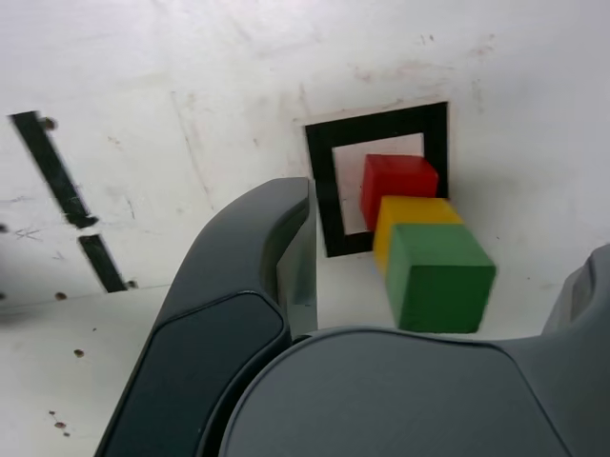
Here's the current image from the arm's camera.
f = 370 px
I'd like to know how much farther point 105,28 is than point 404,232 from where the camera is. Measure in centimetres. Point 105,28 is 3.6 cm farther back.
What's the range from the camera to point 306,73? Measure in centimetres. 23.2 cm, roughly.
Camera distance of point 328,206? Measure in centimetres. 27.6 cm from the camera.
